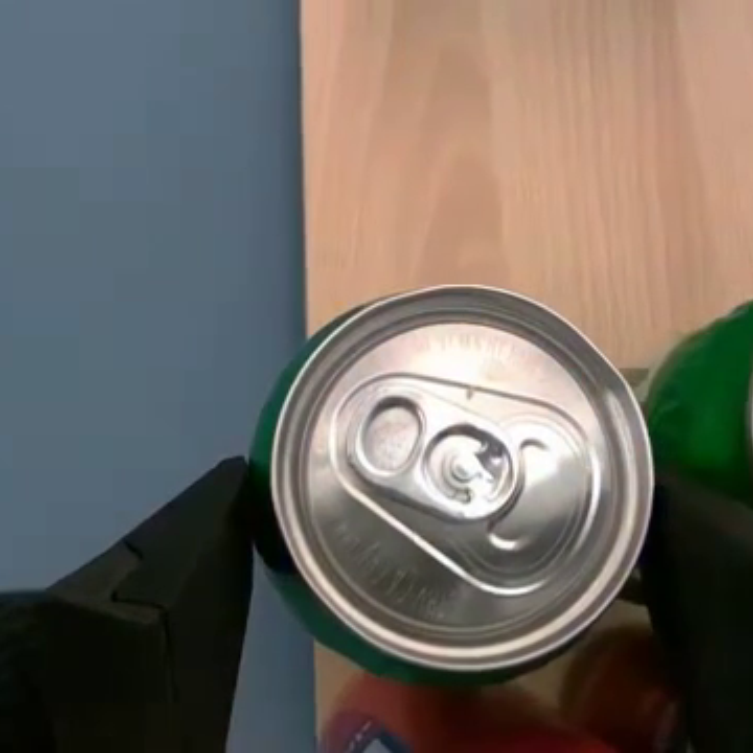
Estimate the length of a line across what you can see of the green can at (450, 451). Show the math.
True size ≈ 5.3 cm
Opposite edges: (450, 287), (450, 682)
Size in the image = 682 − 287 = 395 px
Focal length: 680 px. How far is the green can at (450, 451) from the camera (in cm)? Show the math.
Distance from the camera = focal length × true size / size in the image = 680 × 5.3 / 395 = 9.1 cm
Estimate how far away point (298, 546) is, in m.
0.087
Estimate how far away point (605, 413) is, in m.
0.096
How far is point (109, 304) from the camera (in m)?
0.270
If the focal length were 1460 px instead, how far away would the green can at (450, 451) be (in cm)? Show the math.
Distance from the camera = focal length × true size / size in the image = 1460 × 5.3 / 395 = 19.6 cm
